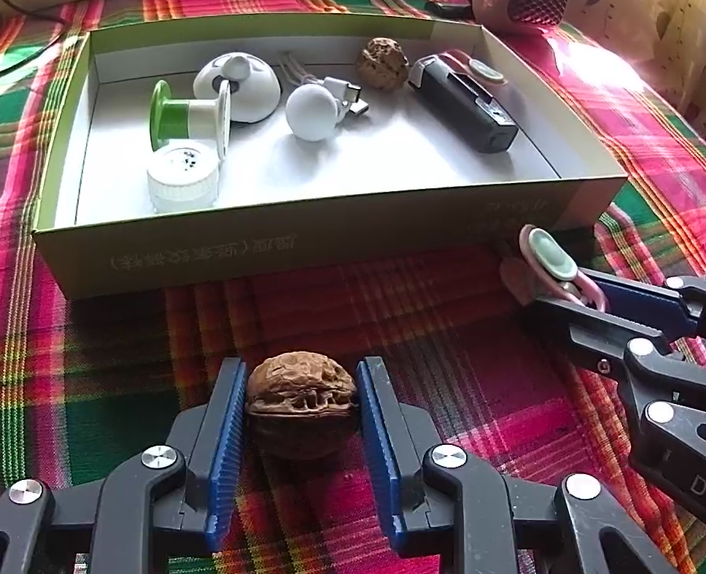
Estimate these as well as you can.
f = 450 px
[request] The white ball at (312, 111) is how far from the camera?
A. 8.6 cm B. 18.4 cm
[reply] B. 18.4 cm
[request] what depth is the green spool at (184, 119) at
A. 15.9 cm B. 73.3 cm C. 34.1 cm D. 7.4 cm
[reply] A. 15.9 cm
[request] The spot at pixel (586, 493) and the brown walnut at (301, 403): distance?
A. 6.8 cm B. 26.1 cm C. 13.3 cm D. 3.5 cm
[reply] A. 6.8 cm
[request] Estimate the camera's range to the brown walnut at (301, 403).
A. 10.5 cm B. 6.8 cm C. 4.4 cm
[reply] A. 10.5 cm
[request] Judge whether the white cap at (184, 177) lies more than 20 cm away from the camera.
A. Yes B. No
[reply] B. No
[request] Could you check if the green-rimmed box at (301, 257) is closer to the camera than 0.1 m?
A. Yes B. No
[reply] B. No
